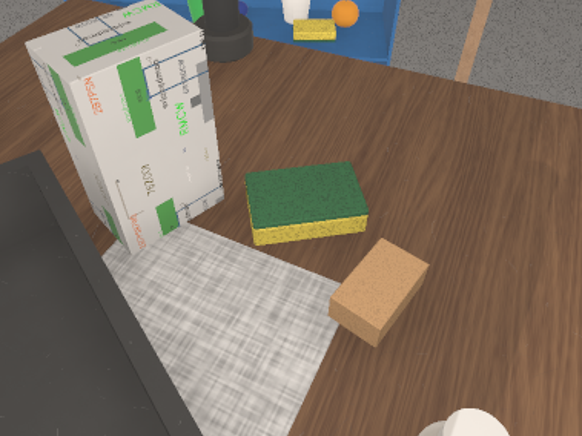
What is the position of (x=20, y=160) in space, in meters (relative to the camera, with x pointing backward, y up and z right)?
(-0.398, 0.046, -0.213)

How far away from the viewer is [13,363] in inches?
14.34

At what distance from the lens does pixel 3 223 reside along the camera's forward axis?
1.361 ft

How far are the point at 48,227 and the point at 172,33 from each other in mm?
215

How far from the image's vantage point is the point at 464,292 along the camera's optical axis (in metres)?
0.411

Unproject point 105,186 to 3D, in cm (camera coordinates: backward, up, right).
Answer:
(-37.1, 2.4, -13.6)

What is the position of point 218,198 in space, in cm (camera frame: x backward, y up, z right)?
(-46.8, 1.8, -6.7)

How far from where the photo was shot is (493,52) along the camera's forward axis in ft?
7.630

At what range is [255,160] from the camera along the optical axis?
20.13 inches

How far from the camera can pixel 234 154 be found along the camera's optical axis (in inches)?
20.36

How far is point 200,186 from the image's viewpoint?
1.443 ft

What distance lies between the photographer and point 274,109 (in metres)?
0.567

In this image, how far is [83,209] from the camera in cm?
46.5
